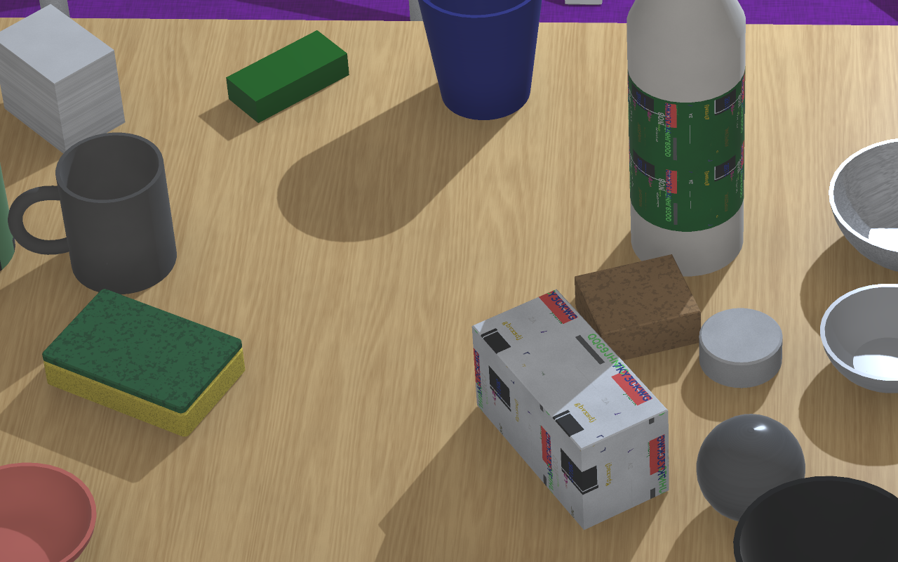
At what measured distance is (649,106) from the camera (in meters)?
2.116

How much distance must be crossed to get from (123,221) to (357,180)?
0.193 meters

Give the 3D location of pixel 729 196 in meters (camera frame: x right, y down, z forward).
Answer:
(0.184, -0.056, 2.169)

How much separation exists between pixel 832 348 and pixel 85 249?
499 mm

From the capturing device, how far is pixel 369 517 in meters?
2.055

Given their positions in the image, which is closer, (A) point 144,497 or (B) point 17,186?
(A) point 144,497

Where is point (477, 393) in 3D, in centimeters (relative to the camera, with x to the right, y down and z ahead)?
(1.8, 7.2, 211.2)

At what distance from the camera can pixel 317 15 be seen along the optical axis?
3.514 m

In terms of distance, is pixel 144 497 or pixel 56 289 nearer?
pixel 144 497

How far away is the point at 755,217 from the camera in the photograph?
2243 millimetres

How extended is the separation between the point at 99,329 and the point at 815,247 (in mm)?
482

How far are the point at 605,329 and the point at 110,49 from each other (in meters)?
0.430

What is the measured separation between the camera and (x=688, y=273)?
220.1 cm

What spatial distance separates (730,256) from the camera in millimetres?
2207

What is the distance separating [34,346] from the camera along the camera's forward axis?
218.5 cm

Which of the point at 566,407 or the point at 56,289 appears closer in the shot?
the point at 566,407

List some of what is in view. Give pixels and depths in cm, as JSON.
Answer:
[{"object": "box", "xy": [571, 409], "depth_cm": 201.4}]

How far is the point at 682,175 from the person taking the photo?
7.030 ft
